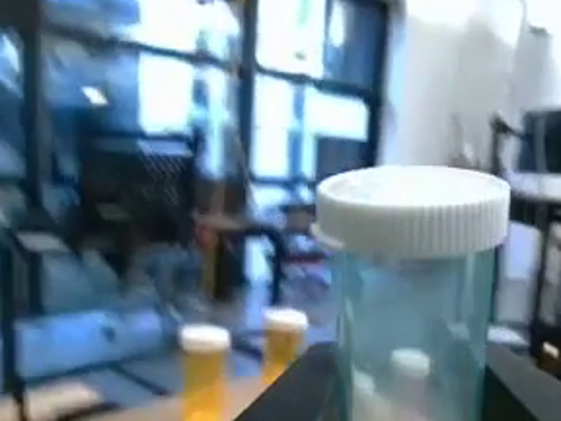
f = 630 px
> Identify the one closer to the camera: point column 486, row 86 or point column 281, row 236. Reply in plain English.
Point column 281, row 236, by the look of it.
> the depth at point column 254, row 264? Reply in plain English.
About 14 feet from the camera.
> What is the depth value of point column 129, row 184? Reply in plain English.
8 feet from the camera.
